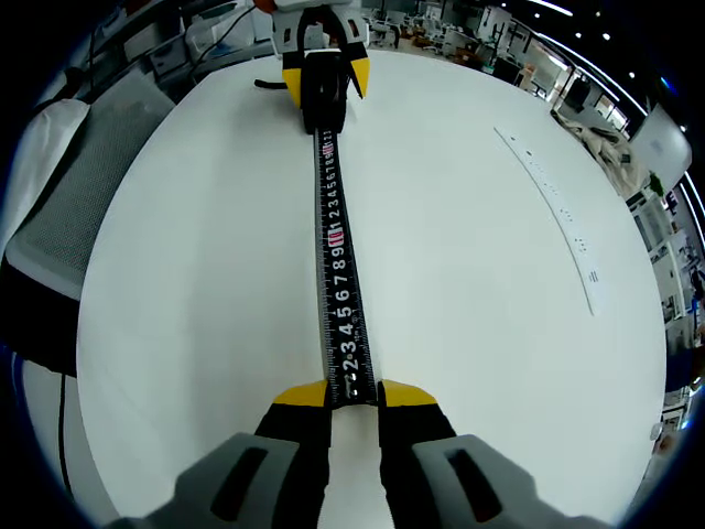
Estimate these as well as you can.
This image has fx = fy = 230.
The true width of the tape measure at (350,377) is 24 mm.
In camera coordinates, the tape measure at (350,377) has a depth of 115 mm.
